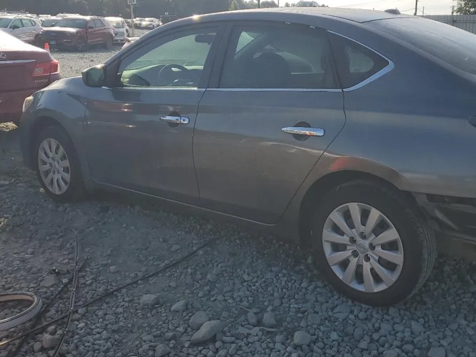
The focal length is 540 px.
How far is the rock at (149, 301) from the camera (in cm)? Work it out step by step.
Opposite edges: (139, 300), (159, 300)
Actual size ≈ 12.5 cm
Apparent size = 159 − 139 = 20 px
Distance = focal length × actual size / apparent size = 540 × 12.5 / 20 = 337.5 cm
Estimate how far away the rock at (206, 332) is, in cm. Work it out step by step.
Opposite edges: (193, 344), (218, 320)
Actual size ≈ 19.7 cm
Apparent size = √((218 − 193)² + (344 − 320)²) = 35 px
Distance = focal length × actual size / apparent size = 540 × 19.7 / 35 = 303.9 cm
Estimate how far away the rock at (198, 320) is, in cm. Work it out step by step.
Opposite edges: (189, 327), (205, 313)
Actual size ≈ 12.4 cm
Apparent size = √((205 − 189)² + (327 − 313)²) = 21 px
Distance = focal length × actual size / apparent size = 540 × 12.4 / 21 = 318.9 cm
